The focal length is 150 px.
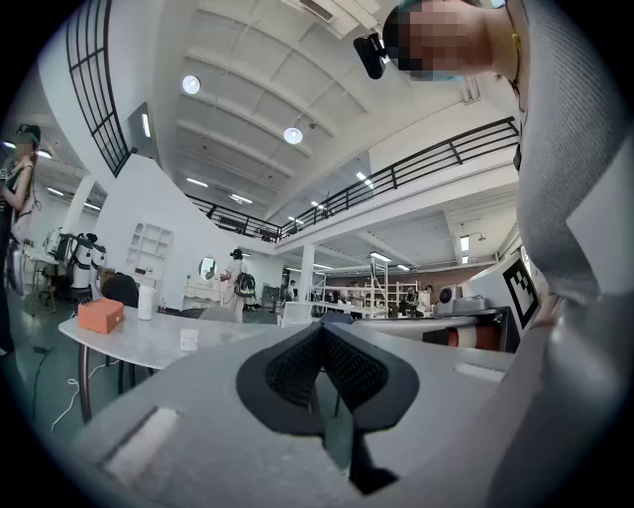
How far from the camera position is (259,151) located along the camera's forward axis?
5446 mm

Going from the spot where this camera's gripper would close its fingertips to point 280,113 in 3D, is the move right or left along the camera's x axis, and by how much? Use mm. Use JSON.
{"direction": "left", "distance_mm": 1338}

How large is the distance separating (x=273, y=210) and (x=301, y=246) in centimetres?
395.5

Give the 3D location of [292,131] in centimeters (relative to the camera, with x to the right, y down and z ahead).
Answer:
(-73.0, -312.0, 337.2)

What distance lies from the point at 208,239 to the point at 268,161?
14.366 feet

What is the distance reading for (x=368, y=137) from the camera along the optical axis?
3.550 meters

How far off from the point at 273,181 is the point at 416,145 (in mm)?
6423

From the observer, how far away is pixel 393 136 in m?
3.051

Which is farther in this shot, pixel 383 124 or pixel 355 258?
pixel 355 258

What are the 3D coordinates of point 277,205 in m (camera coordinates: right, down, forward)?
(-2.180, -2.183, 7.421)

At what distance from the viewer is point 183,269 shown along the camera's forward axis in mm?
2827

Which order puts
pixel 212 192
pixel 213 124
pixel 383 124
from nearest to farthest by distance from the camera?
pixel 383 124 → pixel 213 124 → pixel 212 192

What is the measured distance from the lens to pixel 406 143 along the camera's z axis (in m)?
2.757

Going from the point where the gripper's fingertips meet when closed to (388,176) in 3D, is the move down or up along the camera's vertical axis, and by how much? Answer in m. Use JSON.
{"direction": "up", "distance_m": 1.635}

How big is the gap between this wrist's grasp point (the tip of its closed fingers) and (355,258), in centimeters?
614.7

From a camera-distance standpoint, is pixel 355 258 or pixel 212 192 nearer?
pixel 355 258

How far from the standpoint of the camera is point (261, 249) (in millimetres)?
5806

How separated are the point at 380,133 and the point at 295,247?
13.991 feet

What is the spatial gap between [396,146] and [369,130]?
1188mm

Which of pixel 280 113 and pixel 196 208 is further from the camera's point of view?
pixel 280 113

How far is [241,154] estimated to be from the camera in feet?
17.695

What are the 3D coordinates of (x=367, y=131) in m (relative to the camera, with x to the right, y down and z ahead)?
(1.363, -3.385, 3.587)

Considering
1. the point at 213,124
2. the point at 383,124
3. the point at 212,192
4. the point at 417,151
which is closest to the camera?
the point at 417,151

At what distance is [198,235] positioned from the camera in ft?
10.472

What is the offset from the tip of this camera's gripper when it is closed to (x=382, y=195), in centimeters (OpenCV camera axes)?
(122.3, -107.4, 260.9)

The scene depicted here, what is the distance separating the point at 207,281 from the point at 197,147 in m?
6.005

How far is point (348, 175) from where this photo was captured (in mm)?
6192
